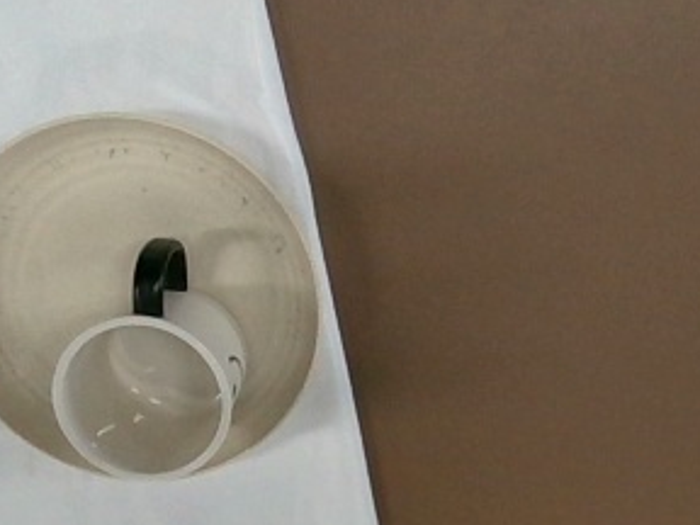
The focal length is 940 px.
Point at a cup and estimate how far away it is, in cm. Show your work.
Position in the image: (147, 382)
Edges: (93, 463), (216, 303)
Apparent span = sqrt((216 - 93)^2 + (463 - 303)^2) = 202 px
Physical span ≈ 11.5 cm
Depth = focal length * physical span / apparent span = 940 * 11.5 / 202 = 53.5 cm
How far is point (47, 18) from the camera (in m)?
0.530
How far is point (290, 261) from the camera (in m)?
0.572
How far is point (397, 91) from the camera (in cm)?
55.3
